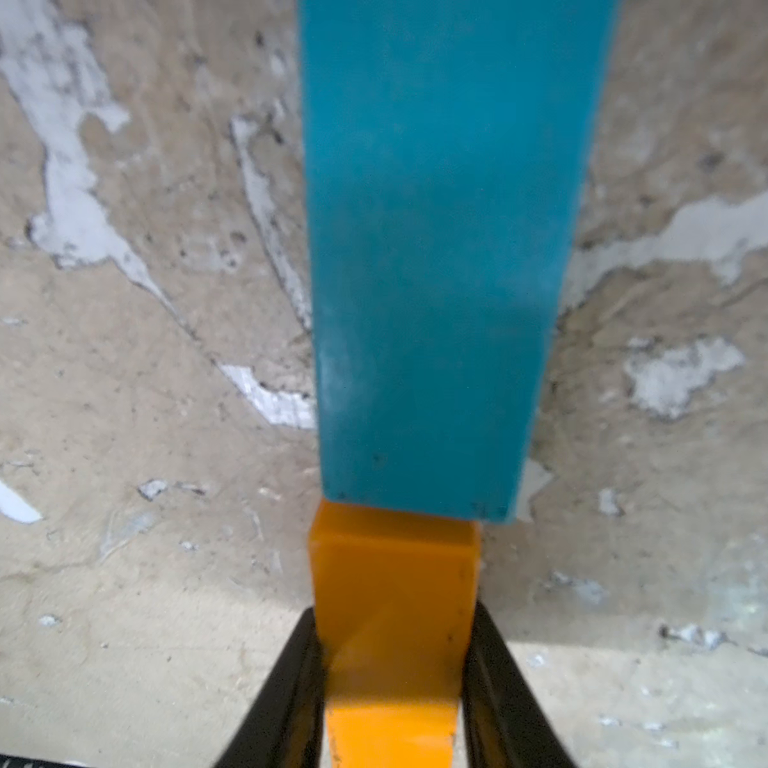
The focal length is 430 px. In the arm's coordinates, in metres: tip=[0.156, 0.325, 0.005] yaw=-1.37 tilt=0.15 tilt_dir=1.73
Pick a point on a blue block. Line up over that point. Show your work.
Blue block: at (436, 267)
Where the gripper would land: (392, 628)
Offset right in the image ≈ 0.006 m
Offset up in the image ≈ 0.076 m
Image right, in the arm's axes = (cos(yaw), sin(yaw)) = (cos(-1.37), sin(-1.37)) = (0.199, -0.980)
Image up, in the arm's axes = (-sin(yaw), cos(yaw)) = (0.980, 0.199)
Move = offset right · image right + offset up · image up = 0.006 · (0.199, -0.980) + 0.076 · (0.980, 0.199) = (0.076, 0.009) m
Goal = tip + move = (0.156, 0.325) + (0.076, 0.009) = (0.232, 0.334) m
Length of the move = √(0.076² + 0.009²) = 0.077 m
Lined up before the move (within 0.02 m)? 0.077 ≥ 0.02, so no
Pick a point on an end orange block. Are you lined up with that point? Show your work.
End orange block: at (394, 571)
Where the gripper would land: (392, 628)
Offset right in the image ≈ 0.002 m
Offset up in the image ≈ 0.029 m
Image right, in the arm's axes = (cos(yaw), sin(yaw)) = (cos(-1.37), sin(-1.37)) = (0.199, -0.980)
Image up, in the arm's axes = (-sin(yaw), cos(yaw)) = (0.980, 0.199)
Move = offset right · image right + offset up · image up = 0.002 · (0.199, -0.980) + 0.029 · (0.980, 0.199) = (0.029, 0.004) m
Goal = tip + move = (0.156, 0.325) + (0.029, 0.004) = (0.185, 0.329) m
Length of the move = √(0.029² + 0.004²) = 0.029 m
Lined up (within 0.02 m)? 0.029 ≥ 0.02, so no
